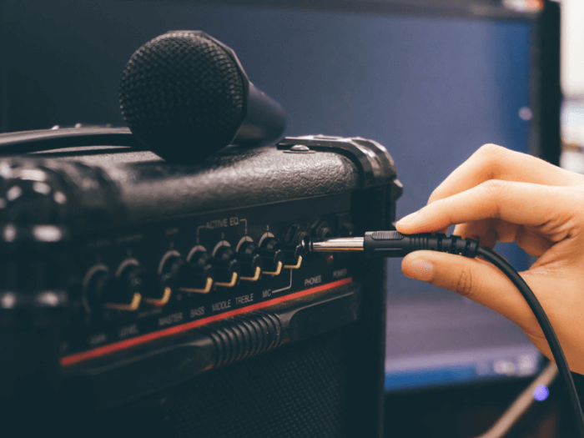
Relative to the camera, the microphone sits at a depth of 0.307 metres.
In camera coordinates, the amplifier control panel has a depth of 0.299 metres.
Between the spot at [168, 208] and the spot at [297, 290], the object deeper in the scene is the spot at [297, 290].
